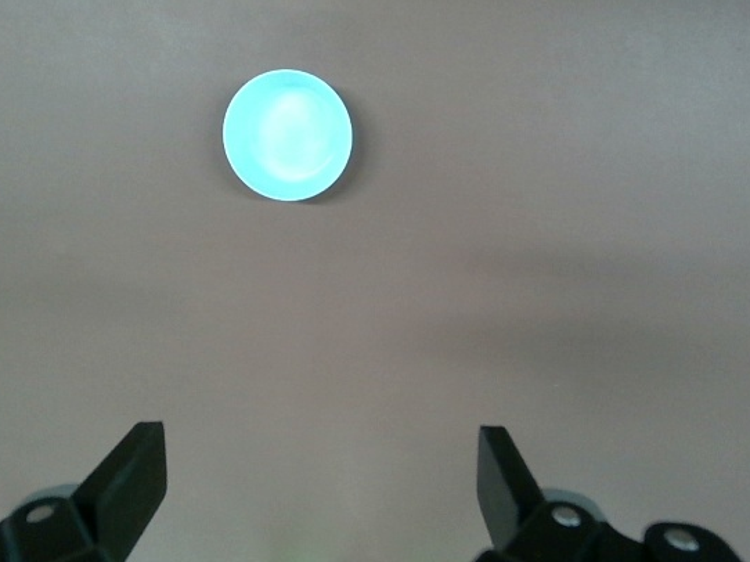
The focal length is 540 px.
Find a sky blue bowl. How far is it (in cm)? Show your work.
Position in the image: (287, 137)
Opposite edges: (240, 88), (334, 182)
Span in pixels = √((334 − 240)² + (182 − 88)²) = 133 px
Physical span ≈ 12.3 cm
Distance from the camera = focal length × physical span ÷ span in pixels = 540 × 12.3 ÷ 133 = 49.9 cm
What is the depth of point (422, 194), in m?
0.549
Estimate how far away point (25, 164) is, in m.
0.548
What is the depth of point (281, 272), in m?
0.568
